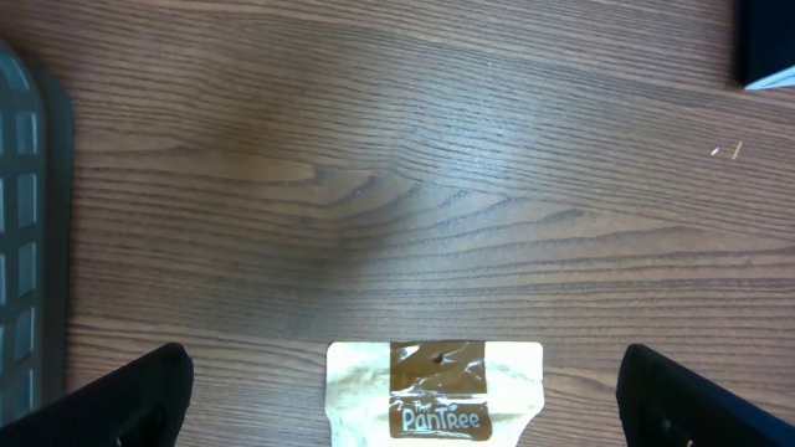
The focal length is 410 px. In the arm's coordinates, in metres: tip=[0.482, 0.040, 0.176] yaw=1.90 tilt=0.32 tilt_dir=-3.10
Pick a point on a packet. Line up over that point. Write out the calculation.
Packet: pixel (417, 392)
Where the gripper would land: (372, 234)
Gap right in the image ≈ 0.031 m
Gap up in the image ≈ -0.111 m
Image right, in the arm's axes = (cos(yaw), sin(yaw)) = (cos(1.90), sin(1.90)) = (-0.323, 0.946)
Image up, in the arm's axes = (-sin(yaw), cos(yaw)) = (-0.946, -0.323)
Move = gap right × image right + gap up × image up = 0.031 × (-0.323, 0.946) + (-0.111) × (-0.946, -0.323) = (0.095, 0.065) m
Goal = tip + move = (0.482, 0.040) + (0.095, 0.065) = (0.577, 0.105) m
Distance to move = √(0.095² + 0.065²) = 0.115 m
Lined up before the move (within 0.02 m)? 0.115 ≥ 0.02, so no
